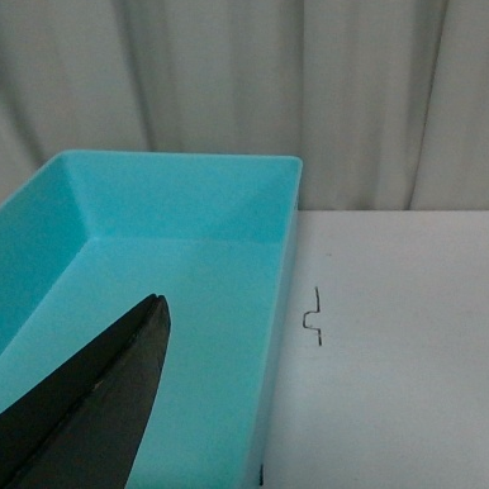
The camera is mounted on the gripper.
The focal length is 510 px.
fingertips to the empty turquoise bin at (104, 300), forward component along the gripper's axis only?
Still 27.3 centimeters.
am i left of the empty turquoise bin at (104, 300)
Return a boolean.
false
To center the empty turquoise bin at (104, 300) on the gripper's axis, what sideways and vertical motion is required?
The gripper should go 20.5 centimeters left and 24.8 centimeters down.
